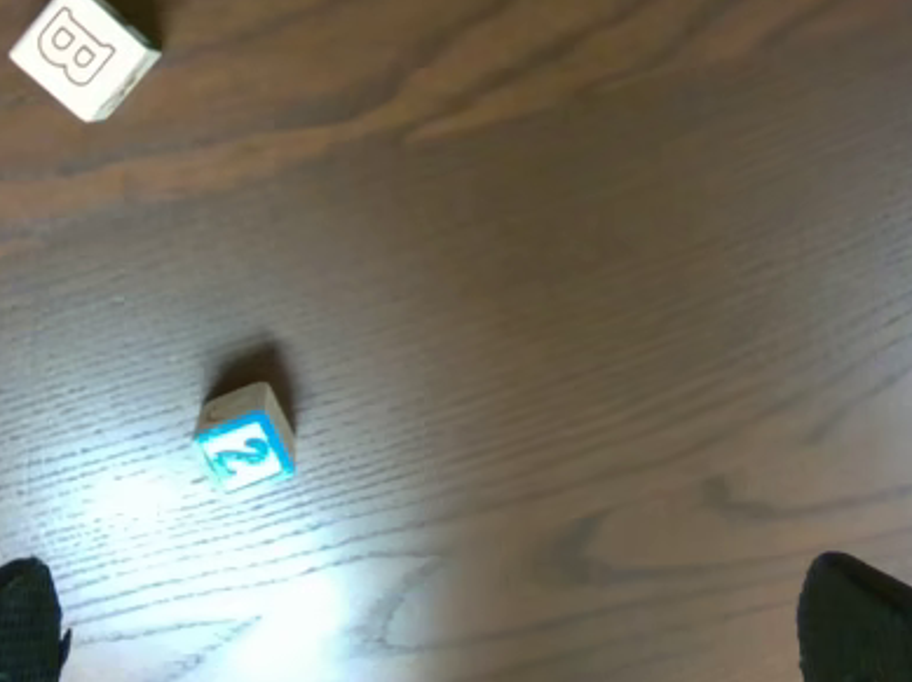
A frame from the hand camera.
<question>how much left or right till im lined up with the block at (83, 55)
Answer in mm.</question>
<answer>104 to the left</answer>
<question>Compute the distance along the gripper's forward axis from the finger tips to the block at (83, 55). Answer in mm. Digits only.</question>
<answer>175</answer>
